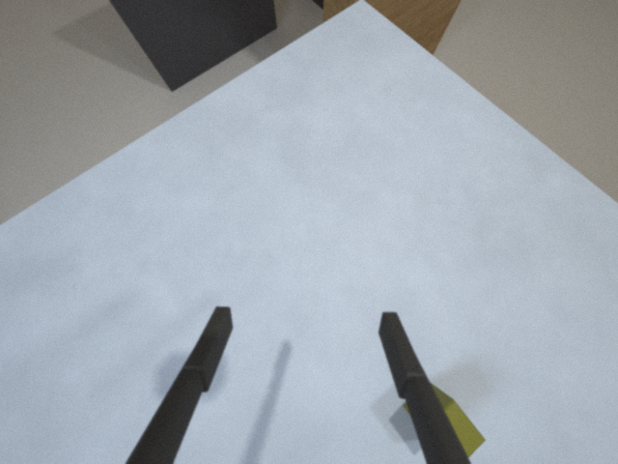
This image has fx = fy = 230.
<question>What's the straight-line gap from fingertip to pixel <5, 227>?
1) 201.6 centimetres
2) 37.2 centimetres
3) 114.7 centimetres
4) 65.3 centimetres</question>
<answer>2</answer>
<question>If the end effector travels 4.9 centimetres straight along where it's pointed, does it stop short of pixel <60, 344>?
1) Yes
2) No</question>
<answer>1</answer>
<question>Operator question: how far should I jog the arm left/right and up/down to center on pixel <302, 350>?
1) left by 0.6 centimetres, down by 12.3 centimetres
2) left by 0.6 centimetres, up by 12.3 centimetres</question>
<answer>1</answer>
<question>Pixel <302, 350> — how far ahead of the fingertips along the approach axis?
1) 8.5 centimetres
2) 4.0 centimetres</question>
<answer>1</answer>
<question>For a straight-on approach to pixel <60, 344>, what lateral and vertical repositioning does the gripper need first?
1) left by 24.1 centimetres, down by 11.9 centimetres
2) left by 24.1 centimetres, up by 11.9 centimetres
3) right by 24.1 centimetres, up by 11.9 centimetres
4) right by 24.1 centimetres, down by 11.9 centimetres</question>
<answer>1</answer>
